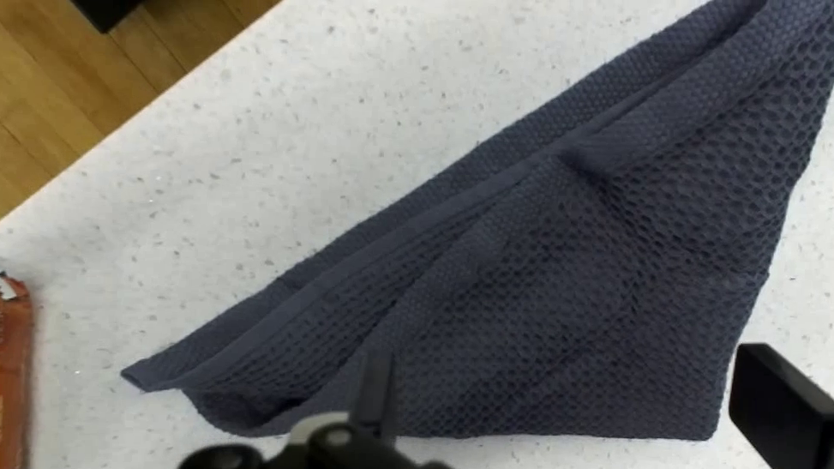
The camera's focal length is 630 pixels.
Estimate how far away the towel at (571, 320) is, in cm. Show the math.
Physical span ~ 15.6 cm
Endpoints: (466, 154), (646, 438)
Apparent span = sqrt((646 - 466)**2 + (438 - 154)**2) = 336 px
Distance = focal length * physical span / apparent span = 630 * 15.6 / 336 = 29.2 cm
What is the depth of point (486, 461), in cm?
32.0
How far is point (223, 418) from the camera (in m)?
0.27
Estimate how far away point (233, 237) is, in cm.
25.9
